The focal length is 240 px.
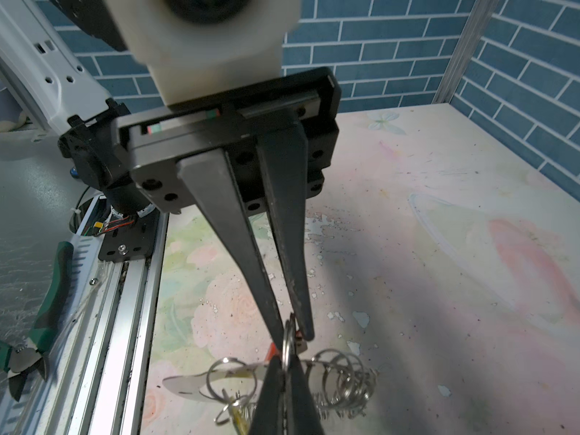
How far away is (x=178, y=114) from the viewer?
0.10 metres

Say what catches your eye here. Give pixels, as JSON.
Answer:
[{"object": "spare rings", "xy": [342, 376]}, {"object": "red key", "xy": [272, 352]}]

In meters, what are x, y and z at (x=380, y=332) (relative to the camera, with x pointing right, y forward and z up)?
(0.107, 0.291, -0.128)

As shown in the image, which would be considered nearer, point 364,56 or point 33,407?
point 33,407

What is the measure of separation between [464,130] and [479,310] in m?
0.46

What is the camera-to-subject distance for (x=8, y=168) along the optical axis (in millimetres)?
457

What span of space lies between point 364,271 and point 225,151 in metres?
0.29

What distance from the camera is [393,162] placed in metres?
0.51

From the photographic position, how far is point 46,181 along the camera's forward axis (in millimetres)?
437

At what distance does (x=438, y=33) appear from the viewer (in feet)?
2.06

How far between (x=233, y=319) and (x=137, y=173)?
0.24 m

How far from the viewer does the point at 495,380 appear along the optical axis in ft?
0.87

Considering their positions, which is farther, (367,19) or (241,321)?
(367,19)

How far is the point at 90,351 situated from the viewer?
26.3 centimetres

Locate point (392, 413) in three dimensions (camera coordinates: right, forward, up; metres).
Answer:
(0.101, 0.240, -0.183)

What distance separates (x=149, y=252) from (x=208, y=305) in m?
0.12

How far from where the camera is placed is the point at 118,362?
25.9 cm

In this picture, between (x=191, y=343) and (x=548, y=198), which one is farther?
(x=548, y=198)
